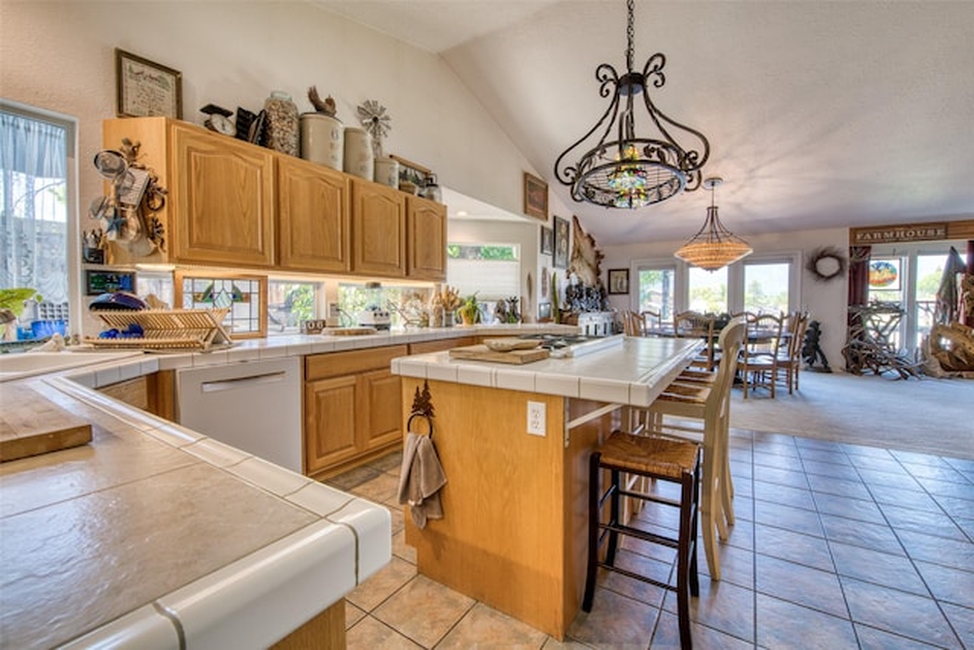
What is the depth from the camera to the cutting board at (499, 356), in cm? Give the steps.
Edges: (449, 353), (548, 356)
True size across the line of sight ≈ 39.0 cm
Size in the image = sqrt((548 - 449)^2 + (356 - 353)^2) = 99 px
Focal length ≈ 420 px
Depth = focal length * true size / size in the image = 420 * 39.0 / 99 = 165.5 cm
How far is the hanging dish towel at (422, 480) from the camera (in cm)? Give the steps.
Edges: (428, 434), (417, 527)
True size across the line of sight ≈ 37.4 cm
Size in the image = sqrt((428 - 417)^2 + (527 - 434)^2) = 94 px
Depth = focal length * true size / size in the image = 420 * 37.4 / 94 = 167.1 cm
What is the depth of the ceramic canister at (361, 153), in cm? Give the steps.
Edges: (359, 127), (359, 177)
True size across the line of sight ≈ 36.5 cm
Size in the image = 177 - 127 = 50 px
Depth = focal length * true size / size in the image = 420 * 36.5 / 50 = 306.6 cm
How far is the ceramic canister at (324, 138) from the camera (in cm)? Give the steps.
Edges: (321, 113), (321, 165)
True size across the line of sight ≈ 34.5 cm
Size in the image = 165 - 113 = 52 px
Depth = focal length * true size / size in the image = 420 * 34.5 / 52 = 278.7 cm
